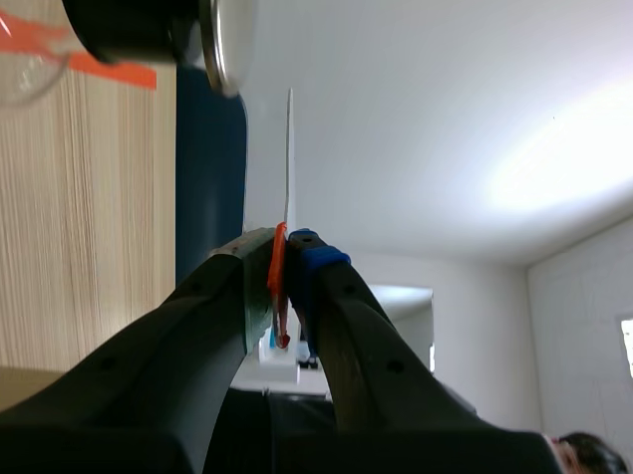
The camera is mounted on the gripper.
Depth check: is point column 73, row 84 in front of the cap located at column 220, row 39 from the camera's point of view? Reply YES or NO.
NO
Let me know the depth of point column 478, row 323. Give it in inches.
108.4
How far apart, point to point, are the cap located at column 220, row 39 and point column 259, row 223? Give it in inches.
98.9
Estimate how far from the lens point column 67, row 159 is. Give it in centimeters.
28.2
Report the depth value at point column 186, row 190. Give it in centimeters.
55.6
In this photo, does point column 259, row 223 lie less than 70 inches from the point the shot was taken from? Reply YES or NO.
NO
